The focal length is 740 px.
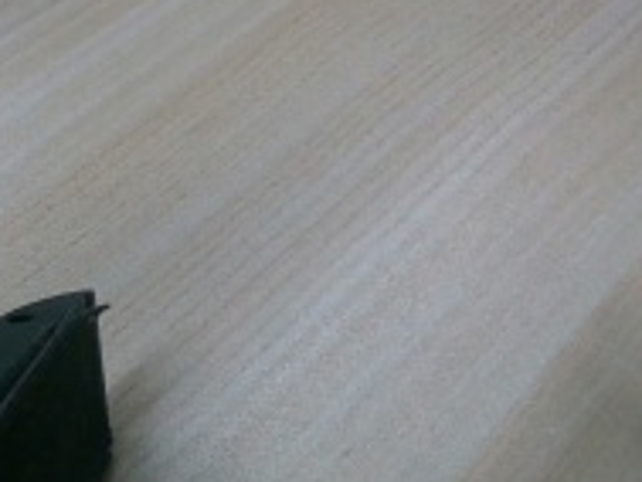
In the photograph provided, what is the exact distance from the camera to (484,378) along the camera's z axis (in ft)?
0.351

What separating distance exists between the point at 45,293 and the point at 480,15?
0.097m

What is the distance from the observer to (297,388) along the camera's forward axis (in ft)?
0.349

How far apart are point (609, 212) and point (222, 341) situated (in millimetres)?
67

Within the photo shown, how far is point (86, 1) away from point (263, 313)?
0.258 ft

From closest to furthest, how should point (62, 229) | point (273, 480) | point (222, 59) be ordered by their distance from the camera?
point (273, 480)
point (62, 229)
point (222, 59)

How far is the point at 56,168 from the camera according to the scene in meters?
0.128

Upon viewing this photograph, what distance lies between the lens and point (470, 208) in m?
0.123

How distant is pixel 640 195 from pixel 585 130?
0.016 m

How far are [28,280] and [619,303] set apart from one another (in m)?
0.092

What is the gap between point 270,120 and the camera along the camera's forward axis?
0.437ft

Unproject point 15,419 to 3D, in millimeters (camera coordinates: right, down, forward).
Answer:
(-27, 16, 65)

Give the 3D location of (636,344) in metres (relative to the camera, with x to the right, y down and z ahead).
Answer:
(0.048, 0.016, 0.110)

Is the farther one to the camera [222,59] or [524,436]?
[222,59]

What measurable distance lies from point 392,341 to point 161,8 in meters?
0.083

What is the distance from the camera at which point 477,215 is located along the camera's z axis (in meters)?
0.122

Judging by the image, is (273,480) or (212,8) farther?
(212,8)

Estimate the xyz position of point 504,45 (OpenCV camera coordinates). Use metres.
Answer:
(0.035, -0.037, 0.143)

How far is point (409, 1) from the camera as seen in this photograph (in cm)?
14.9

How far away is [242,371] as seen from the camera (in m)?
0.108

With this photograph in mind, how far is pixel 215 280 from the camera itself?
0.380 feet

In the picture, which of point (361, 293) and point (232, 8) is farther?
point (232, 8)

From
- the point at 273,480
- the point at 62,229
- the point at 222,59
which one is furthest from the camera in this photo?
the point at 222,59
